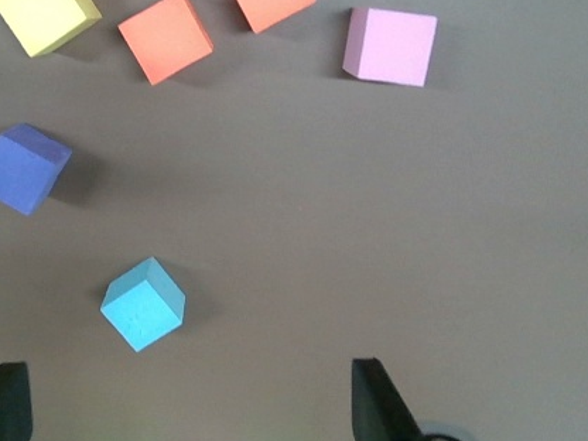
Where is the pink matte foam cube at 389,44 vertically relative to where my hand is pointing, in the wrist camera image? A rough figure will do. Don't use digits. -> up: thirteen centimetres
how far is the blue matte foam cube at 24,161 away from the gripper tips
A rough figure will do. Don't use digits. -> thirty-nine centimetres
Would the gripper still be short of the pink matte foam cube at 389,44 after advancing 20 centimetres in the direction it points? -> yep
